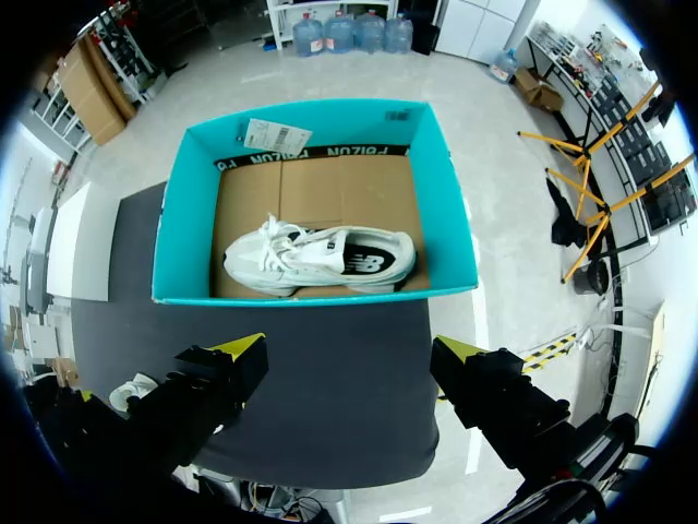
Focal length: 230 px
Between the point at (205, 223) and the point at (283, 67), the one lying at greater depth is the point at (283, 67).
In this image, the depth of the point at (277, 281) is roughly 12 inches.
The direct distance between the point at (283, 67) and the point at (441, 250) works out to 91 inches.
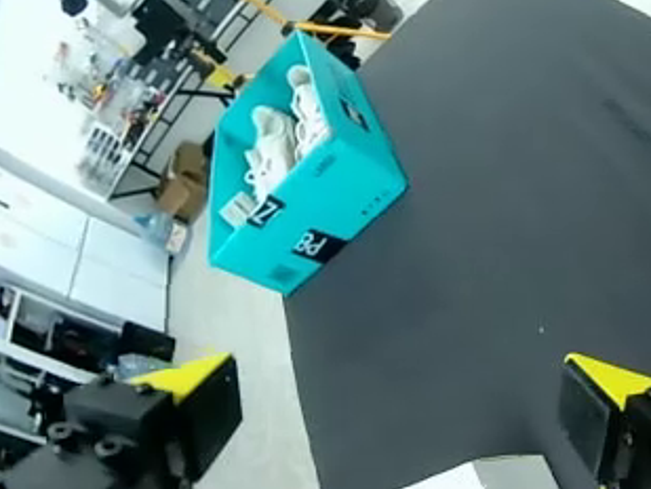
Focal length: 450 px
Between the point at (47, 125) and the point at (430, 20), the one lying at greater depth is the point at (47, 125).
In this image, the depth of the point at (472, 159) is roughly 22 inches.
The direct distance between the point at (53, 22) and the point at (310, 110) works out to 128 inches.
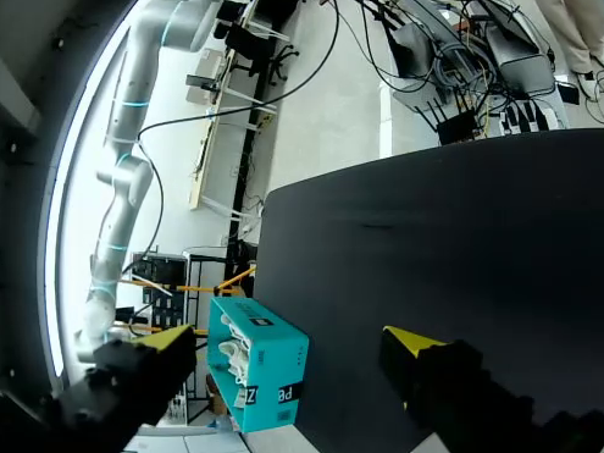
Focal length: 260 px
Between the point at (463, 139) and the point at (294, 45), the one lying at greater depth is the point at (294, 45).
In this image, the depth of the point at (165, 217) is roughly 115 inches.
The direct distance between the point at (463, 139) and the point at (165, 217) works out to 124 inches.
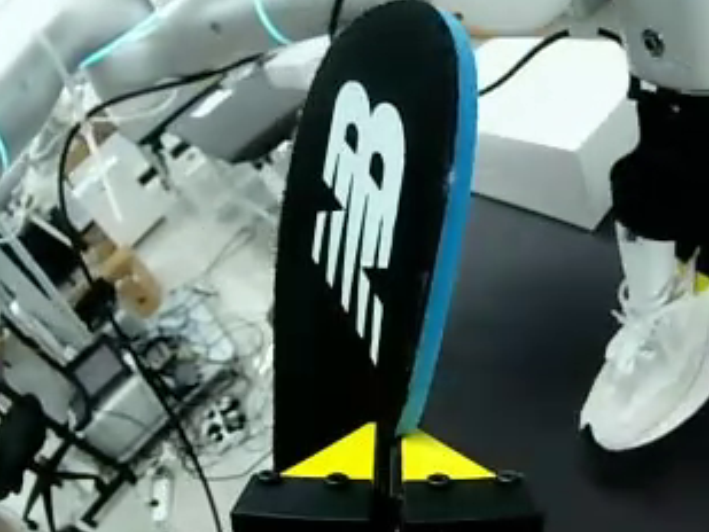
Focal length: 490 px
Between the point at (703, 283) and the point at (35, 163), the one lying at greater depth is the point at (35, 163).
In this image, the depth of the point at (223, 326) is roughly 90 inches.
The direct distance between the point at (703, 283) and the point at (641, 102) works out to 6 inches.
